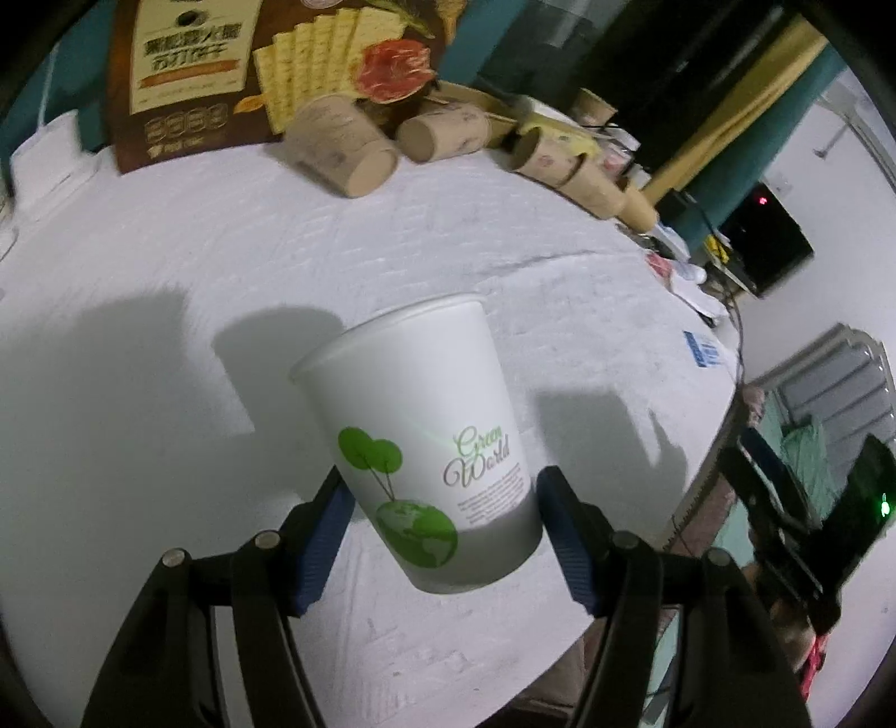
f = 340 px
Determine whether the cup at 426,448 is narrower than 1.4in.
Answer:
No.
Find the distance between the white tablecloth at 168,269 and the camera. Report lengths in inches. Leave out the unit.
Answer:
6.4
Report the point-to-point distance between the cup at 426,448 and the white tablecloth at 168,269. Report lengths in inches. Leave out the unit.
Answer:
8.4
